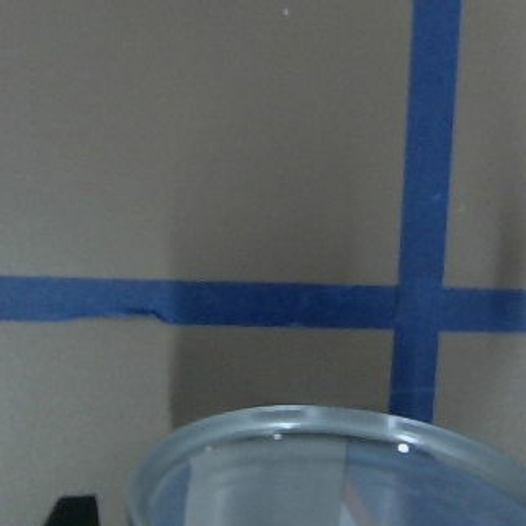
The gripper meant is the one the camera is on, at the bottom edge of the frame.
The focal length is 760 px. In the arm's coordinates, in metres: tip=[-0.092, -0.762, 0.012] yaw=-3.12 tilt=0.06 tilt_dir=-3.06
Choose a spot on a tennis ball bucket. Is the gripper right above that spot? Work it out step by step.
Tennis ball bucket: pixel (281, 517)
Spot straight below the gripper: (321, 511)
Gap right in the picture ≈ -0.009 m
Gap up in the picture ≈ 0.001 m
Picture right, in the arm's axes = (cos(yaw), sin(yaw)) = (cos(-3.12), sin(-3.12)) = (-1.000, -0.022)
Picture up, in the arm's axes = (-sin(yaw), cos(yaw)) = (0.022, -1.000)
Move = gap right × picture right + gap up × picture up = -0.009 × (-1.000, -0.022) + 0.001 × (0.022, -1.000) = (0.009, -0.001) m
Goal = tip + move = (-0.092, -0.762) + (0.009, -0.001) = (-0.083, -0.763) m
Length of the move = √(0.009² + (-0.001)²) = 0.009 m
Lined up (within 0.02 m)? 0.009 < 0.02, so yes
